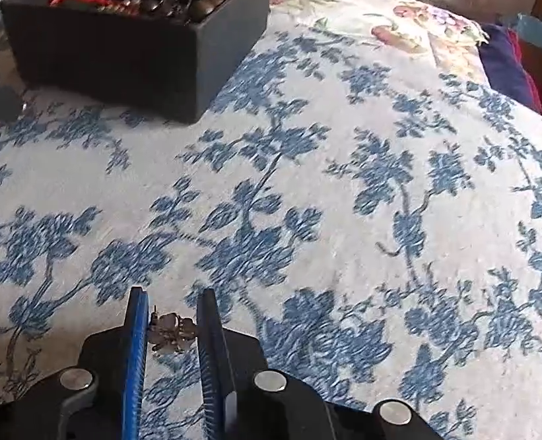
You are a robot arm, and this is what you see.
Could you estimate how far pixel (290, 345) is from the camera?
(A) 1 inch
(B) 3 inches
(C) 12 inches
(D) 5 inches
(D) 5 inches
Give me the range from the camera to pixel (8, 172).
(A) 4 inches
(B) 6 inches
(B) 6 inches
depth from camera for pixel (53, 433)
(A) 6 inches
(B) 4 inches
(C) 2 inches
(D) 1 inch
(C) 2 inches
Depth to pixel (408, 231), please.
(A) 10 inches
(B) 7 inches
(B) 7 inches
Give the depth of pixel (310, 102) relative to the camera.
(A) 20 inches
(B) 43 inches
(C) 95 inches
(D) 9 inches
(D) 9 inches
